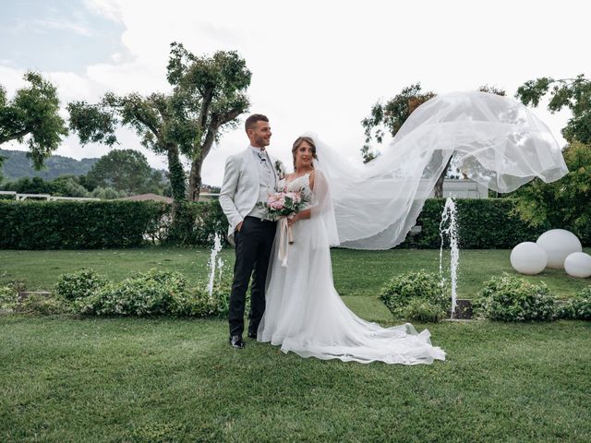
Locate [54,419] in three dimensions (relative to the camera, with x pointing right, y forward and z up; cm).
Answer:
(-180, 340, -148)

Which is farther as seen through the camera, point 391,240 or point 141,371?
point 391,240

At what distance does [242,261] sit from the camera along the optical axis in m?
5.05

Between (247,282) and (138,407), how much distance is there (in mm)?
1859

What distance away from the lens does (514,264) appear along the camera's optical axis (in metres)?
11.5

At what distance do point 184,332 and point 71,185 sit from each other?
82634 mm

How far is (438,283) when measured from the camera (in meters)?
8.21

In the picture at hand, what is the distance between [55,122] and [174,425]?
33.2 meters

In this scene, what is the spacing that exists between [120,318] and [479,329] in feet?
16.3

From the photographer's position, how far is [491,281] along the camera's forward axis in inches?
295

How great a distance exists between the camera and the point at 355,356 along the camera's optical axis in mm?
4770

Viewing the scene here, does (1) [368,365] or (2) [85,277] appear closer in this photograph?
(1) [368,365]

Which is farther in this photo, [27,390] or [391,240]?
[391,240]

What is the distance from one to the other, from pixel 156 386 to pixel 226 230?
13.5m

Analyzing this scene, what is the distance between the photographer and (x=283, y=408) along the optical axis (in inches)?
142

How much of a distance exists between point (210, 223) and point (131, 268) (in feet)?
20.2

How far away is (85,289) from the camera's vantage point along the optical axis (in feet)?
24.3

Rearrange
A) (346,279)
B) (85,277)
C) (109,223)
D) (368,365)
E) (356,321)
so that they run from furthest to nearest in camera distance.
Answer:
(109,223) → (346,279) → (85,277) → (356,321) → (368,365)

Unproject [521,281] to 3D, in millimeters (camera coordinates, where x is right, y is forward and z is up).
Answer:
(3638, 7309, -960)

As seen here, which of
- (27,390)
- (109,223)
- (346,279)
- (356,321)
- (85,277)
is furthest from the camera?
(109,223)

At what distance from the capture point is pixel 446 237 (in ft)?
57.5

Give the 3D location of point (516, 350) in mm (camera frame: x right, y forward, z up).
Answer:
(2505, 5137, -1459)

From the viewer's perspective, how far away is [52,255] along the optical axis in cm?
1456
